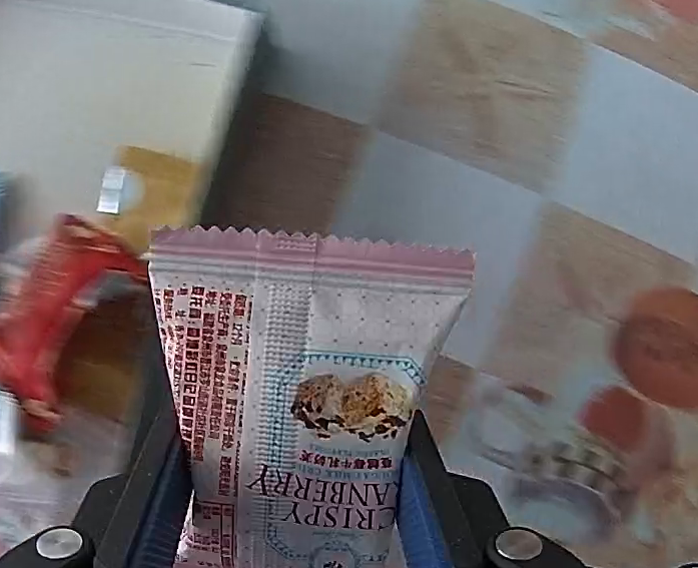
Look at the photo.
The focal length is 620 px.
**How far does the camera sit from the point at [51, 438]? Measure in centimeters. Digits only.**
19.9

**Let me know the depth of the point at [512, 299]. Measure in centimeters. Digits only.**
20.7

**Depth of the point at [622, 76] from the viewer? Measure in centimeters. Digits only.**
20.4

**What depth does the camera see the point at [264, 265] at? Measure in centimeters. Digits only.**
10.3

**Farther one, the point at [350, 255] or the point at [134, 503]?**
point at [350, 255]

